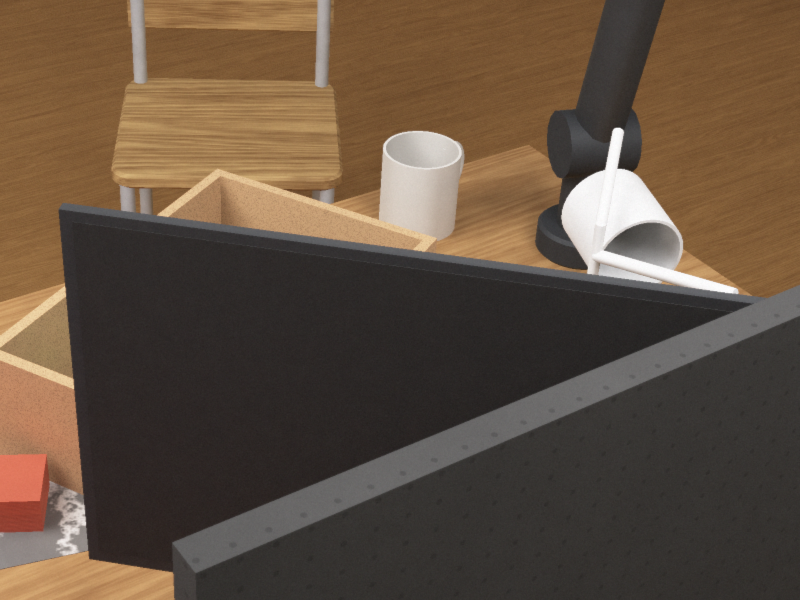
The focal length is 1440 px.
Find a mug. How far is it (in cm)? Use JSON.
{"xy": [421, 188], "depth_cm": 161.8}
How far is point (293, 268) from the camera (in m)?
0.928
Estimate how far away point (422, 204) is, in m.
1.630
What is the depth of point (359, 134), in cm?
385.4
